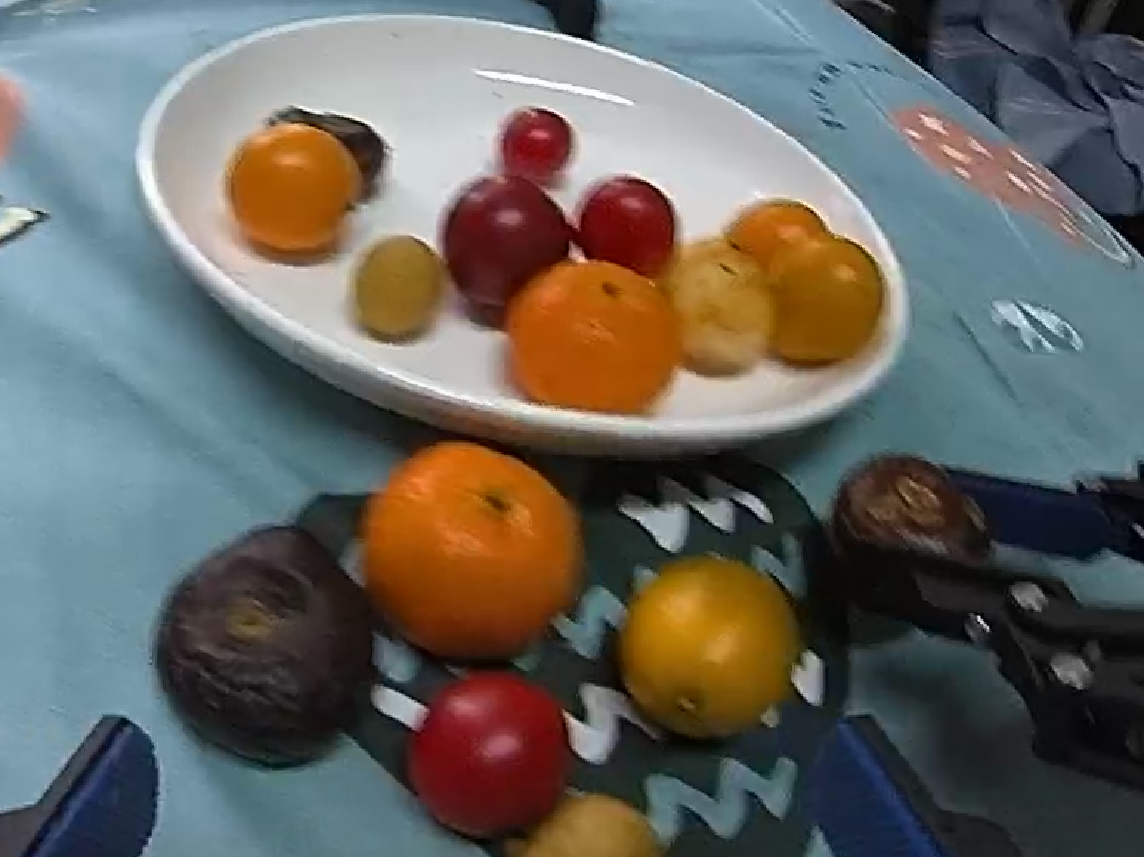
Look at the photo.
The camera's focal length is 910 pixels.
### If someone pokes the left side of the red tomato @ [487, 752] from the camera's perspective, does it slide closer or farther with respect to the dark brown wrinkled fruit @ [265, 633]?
farther

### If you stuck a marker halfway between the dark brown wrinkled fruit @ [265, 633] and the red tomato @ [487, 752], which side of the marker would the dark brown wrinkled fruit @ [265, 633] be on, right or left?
left

